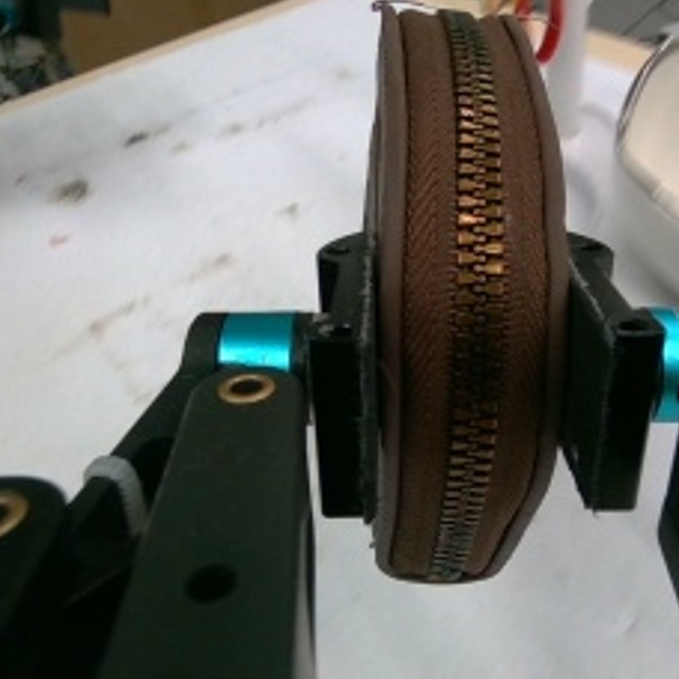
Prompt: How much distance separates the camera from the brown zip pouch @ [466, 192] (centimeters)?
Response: 9

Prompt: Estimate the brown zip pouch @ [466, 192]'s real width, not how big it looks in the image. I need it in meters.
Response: 0.03

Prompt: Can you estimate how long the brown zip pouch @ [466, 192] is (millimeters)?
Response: 100

